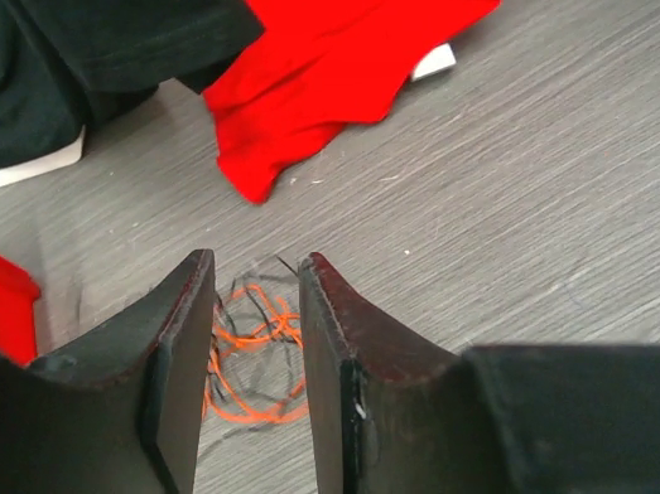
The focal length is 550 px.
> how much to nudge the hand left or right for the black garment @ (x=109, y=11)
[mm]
Left 64 millimetres
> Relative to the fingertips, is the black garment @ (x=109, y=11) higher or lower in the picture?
Higher
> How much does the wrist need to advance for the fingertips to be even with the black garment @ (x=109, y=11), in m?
0.131 metres
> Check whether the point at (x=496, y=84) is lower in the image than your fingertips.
No
